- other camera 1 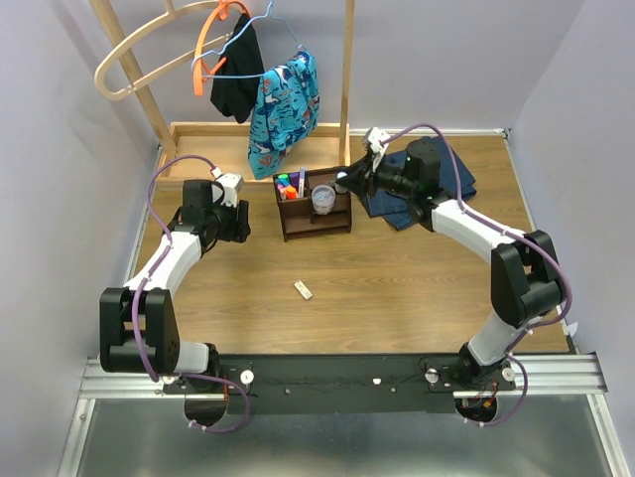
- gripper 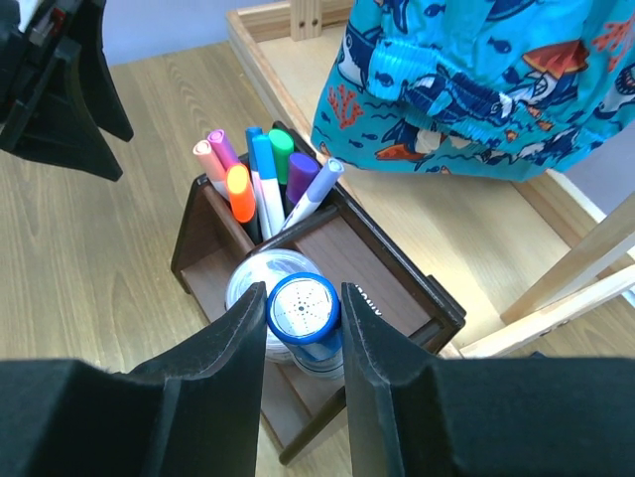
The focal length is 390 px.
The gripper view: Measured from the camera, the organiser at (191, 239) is 31.6 centimeters away.
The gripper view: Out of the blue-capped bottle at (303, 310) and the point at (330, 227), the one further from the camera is the point at (330, 227).
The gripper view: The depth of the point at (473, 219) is 43.5 centimeters.
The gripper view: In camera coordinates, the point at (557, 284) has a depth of 29.3 centimeters.
